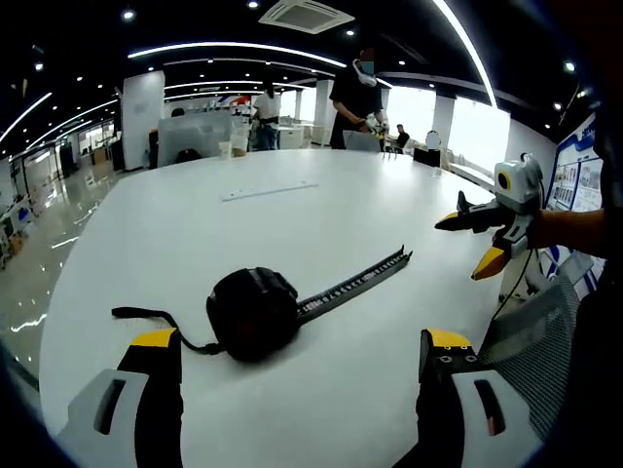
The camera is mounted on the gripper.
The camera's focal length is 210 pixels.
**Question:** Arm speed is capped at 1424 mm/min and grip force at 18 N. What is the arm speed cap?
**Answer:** 1424 mm/min

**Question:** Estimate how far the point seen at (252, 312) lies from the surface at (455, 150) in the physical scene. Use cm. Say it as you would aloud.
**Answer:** Six hundred centimetres

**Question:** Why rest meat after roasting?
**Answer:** So it keeps its juices

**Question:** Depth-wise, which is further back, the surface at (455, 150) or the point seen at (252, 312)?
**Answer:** The surface at (455, 150)

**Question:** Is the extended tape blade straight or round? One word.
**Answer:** Straight

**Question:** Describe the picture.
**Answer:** A black tape measure with its blade partly pulled out lies on a white table between gripper fingers, with people and desks in an office-like room behind.

